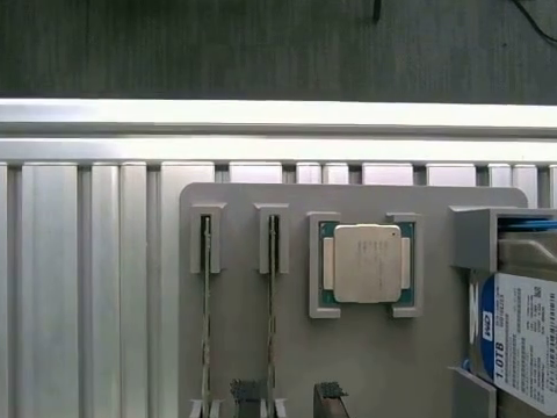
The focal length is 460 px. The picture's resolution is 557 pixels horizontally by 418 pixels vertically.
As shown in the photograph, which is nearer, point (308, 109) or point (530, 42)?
point (308, 109)

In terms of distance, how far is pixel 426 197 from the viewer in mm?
274

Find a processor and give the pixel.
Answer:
(366, 265)

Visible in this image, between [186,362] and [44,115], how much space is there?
0.16 m

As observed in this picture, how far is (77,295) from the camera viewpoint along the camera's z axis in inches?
10.20

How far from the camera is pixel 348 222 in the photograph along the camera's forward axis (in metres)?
0.27

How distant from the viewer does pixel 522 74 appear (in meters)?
1.22

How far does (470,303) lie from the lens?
0.26 m

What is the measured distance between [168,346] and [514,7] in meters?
1.33

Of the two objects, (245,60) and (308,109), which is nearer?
(308,109)

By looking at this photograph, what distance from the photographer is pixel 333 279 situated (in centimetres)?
25.2

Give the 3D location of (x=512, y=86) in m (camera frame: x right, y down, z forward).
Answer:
(0.608, -0.318, 1.210)

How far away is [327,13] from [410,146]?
39.17 inches

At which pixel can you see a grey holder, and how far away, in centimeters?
(359, 359), 26.3 centimeters

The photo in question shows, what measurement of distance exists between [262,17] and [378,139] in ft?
3.18

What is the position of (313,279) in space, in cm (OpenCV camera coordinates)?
(1.9, 3.9, 25.3)

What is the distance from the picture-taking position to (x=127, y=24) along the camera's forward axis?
3.629 ft

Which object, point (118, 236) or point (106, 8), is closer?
point (118, 236)

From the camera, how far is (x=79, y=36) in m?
1.09

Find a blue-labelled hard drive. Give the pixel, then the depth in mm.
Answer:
(556, 350), 194 mm
